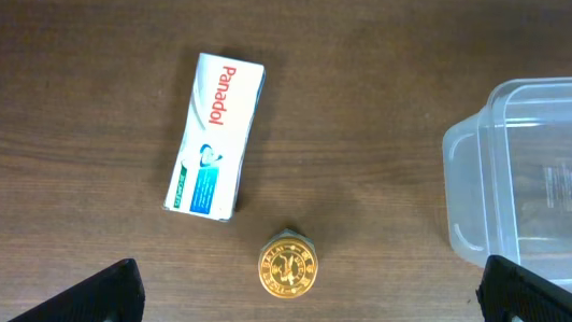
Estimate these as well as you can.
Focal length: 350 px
Report fingertip-to-white Panadol box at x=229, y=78 range. [inches] Roughly is fine. Leave out the unit.
Answer: 8
my fingertips and the gold-lidded jar: how far apart? [inches] Roughly is fine. Leave out the unit.
Answer: 6
